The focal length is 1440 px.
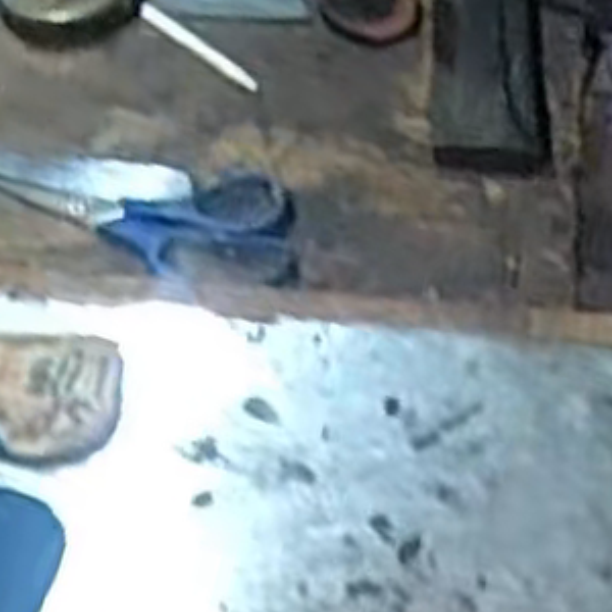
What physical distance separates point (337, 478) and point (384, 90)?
0.243 metres

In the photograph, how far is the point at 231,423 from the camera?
58.6 cm

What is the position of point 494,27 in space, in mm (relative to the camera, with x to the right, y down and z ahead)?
(99, -146, 746)

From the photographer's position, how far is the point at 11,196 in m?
0.703

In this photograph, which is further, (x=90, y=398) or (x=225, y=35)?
(x=225, y=35)

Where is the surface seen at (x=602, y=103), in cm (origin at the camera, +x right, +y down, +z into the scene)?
(23.8, -16.3, 114.1)

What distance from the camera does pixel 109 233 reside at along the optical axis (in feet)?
2.237

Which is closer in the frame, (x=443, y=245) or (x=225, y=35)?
(x=443, y=245)

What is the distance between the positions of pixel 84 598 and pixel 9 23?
0.349 meters

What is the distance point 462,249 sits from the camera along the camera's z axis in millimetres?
669

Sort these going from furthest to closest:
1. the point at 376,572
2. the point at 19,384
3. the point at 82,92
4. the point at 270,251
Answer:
1. the point at 82,92
2. the point at 270,251
3. the point at 19,384
4. the point at 376,572

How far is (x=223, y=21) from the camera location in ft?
2.541

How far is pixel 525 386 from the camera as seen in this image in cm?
57.9

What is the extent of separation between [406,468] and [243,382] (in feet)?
0.257

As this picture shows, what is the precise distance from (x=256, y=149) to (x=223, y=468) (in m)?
0.195

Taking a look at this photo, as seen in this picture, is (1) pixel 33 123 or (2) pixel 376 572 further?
(1) pixel 33 123

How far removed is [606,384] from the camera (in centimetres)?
57.3

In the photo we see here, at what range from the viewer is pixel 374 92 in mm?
734

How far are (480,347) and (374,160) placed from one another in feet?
0.493

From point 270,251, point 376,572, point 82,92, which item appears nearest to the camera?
point 376,572

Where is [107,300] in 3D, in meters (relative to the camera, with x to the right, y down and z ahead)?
(-0.086, -0.003, 0.626)

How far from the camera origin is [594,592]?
1.731ft

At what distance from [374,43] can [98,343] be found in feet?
0.811
